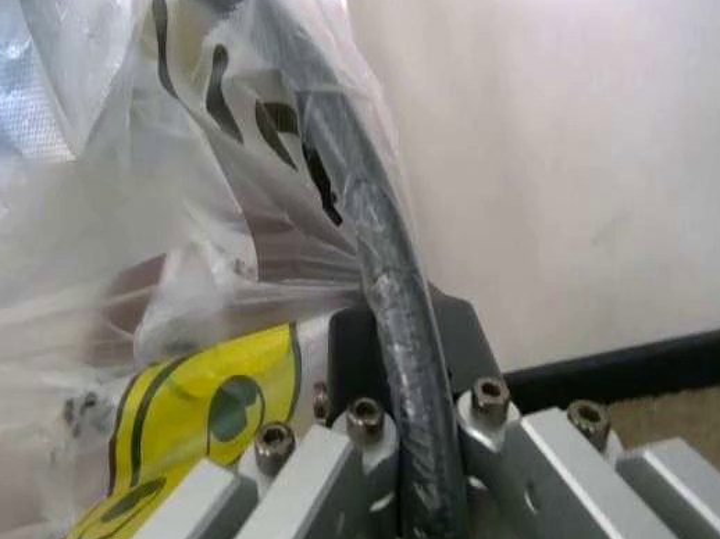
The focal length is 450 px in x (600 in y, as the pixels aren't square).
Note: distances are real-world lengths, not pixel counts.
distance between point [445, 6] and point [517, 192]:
13.3 cm
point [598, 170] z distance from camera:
38.4 cm
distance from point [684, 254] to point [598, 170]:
10.7 cm
